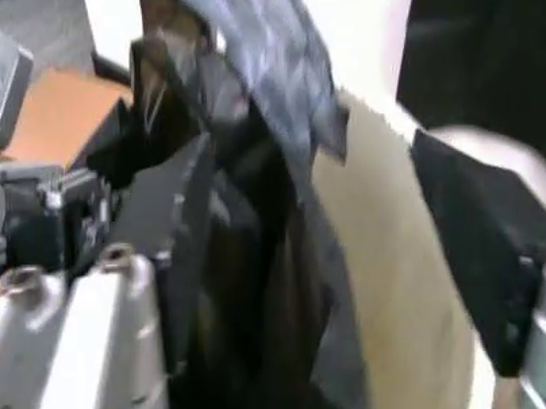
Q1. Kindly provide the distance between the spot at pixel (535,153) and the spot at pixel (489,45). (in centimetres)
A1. About 12.2 cm.

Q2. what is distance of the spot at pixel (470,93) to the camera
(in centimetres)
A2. About 48.0 cm.

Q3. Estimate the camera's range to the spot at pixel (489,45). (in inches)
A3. About 17.1 in.

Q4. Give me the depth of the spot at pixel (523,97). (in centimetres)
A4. About 45.4 cm.

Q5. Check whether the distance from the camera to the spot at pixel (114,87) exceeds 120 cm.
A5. No.

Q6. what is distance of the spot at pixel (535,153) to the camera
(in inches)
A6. About 19.4 in.

